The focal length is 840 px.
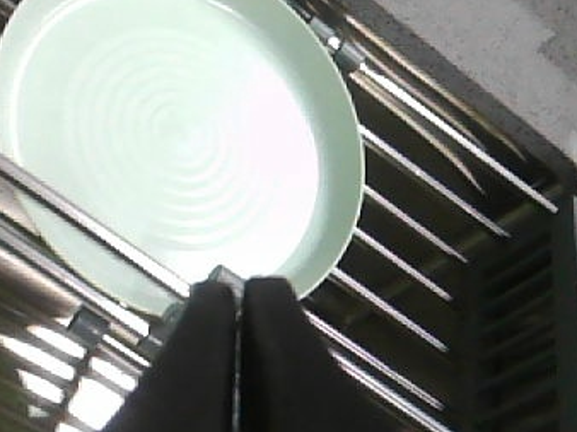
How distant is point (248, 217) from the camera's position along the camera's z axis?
0.401 meters

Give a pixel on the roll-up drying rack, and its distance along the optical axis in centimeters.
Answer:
(465, 265), 51.1 centimeters

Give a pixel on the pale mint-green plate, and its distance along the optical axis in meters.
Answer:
(176,128), 0.397 meters

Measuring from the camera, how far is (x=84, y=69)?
1.237 ft

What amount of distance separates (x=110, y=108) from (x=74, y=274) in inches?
3.54

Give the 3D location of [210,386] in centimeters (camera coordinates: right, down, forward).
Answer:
(-0.8, 1.7, 8.8)

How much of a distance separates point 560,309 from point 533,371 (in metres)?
0.035

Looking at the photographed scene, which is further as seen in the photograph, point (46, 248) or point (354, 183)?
point (354, 183)

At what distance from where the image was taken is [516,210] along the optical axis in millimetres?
506

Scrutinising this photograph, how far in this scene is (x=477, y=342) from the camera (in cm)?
46.8

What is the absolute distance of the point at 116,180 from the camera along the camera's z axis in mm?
367

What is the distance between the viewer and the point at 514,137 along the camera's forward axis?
1.653ft

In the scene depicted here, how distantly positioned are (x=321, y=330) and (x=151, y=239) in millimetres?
103

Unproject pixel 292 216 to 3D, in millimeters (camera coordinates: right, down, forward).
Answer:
(2, 0, 411)

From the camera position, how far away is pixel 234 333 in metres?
0.100

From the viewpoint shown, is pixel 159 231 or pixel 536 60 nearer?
pixel 159 231

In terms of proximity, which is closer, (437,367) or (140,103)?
(140,103)

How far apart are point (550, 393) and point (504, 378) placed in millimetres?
32

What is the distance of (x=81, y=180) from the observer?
0.355 m
